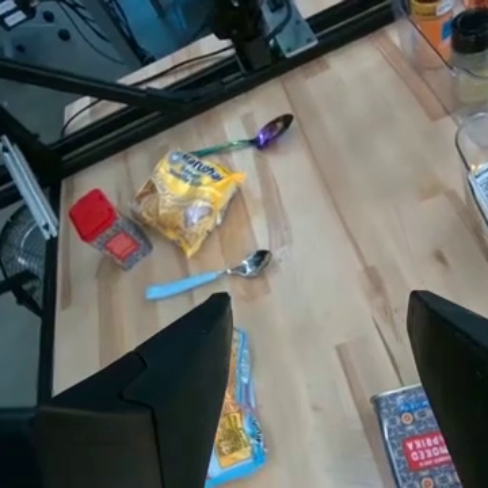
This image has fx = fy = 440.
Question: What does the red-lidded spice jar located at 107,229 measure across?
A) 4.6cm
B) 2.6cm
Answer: A

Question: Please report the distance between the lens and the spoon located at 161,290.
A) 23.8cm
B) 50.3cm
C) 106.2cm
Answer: B

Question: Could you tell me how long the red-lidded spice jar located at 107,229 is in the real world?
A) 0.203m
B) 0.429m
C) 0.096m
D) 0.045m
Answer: C

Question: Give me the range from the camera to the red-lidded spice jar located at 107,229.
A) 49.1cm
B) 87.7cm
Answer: A

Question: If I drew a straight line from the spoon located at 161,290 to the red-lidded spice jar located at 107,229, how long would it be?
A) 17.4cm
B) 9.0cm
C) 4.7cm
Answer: B

